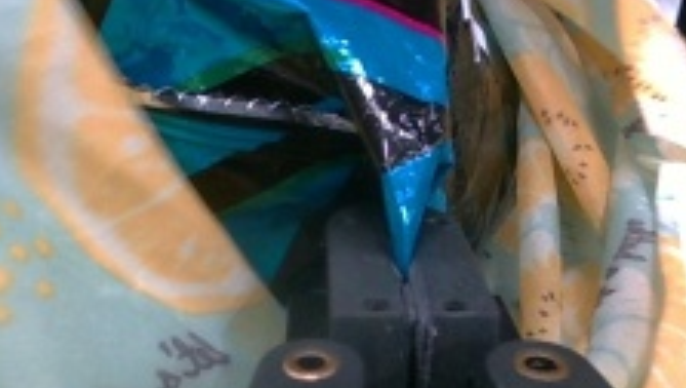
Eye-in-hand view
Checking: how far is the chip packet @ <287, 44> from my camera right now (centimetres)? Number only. 10.4
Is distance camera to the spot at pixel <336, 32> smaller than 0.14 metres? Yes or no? yes
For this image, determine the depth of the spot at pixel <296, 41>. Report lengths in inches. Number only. 4.1
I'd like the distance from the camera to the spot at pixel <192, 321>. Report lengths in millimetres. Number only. 97
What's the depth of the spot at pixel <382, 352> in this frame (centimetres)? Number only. 8.0
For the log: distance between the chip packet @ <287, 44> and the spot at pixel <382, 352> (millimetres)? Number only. 50
